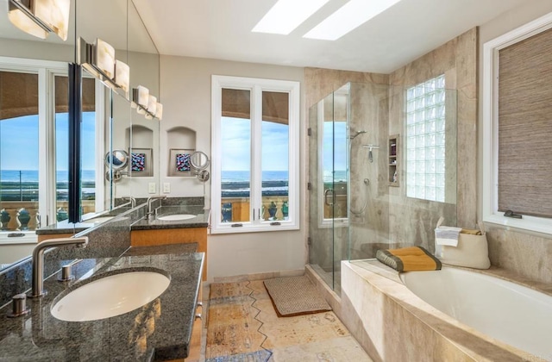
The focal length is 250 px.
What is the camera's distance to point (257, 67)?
2992 mm

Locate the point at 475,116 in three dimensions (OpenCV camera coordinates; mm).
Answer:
(1747, -562, 2221)

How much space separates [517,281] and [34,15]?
295cm

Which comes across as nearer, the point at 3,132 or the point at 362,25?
the point at 3,132

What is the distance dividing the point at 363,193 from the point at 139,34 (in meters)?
2.57

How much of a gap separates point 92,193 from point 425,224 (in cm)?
286

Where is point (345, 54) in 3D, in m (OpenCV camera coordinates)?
(0.75, -1.37, 2.75)

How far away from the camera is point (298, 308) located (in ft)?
7.88

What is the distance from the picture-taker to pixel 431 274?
2.02 meters

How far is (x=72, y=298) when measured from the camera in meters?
0.97

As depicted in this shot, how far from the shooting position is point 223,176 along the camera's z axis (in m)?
2.99

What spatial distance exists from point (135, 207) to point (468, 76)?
3.19 m

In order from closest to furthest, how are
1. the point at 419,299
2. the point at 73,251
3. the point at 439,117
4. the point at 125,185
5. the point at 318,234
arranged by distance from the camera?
the point at 73,251 < the point at 419,299 < the point at 125,185 < the point at 439,117 < the point at 318,234

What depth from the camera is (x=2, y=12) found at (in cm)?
79

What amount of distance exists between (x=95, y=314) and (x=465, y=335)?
1.66 metres

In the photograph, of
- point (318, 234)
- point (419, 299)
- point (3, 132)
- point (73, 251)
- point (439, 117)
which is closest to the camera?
point (3, 132)

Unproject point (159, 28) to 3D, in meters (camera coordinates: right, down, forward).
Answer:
(-1.04, -1.36, 2.27)

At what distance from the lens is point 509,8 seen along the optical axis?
1937 millimetres

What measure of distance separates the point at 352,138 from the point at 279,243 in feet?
4.90

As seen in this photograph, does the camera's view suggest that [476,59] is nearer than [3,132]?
No

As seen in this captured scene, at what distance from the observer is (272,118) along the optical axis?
3.10 m

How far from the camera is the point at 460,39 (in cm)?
234

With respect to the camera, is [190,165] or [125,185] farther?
[190,165]
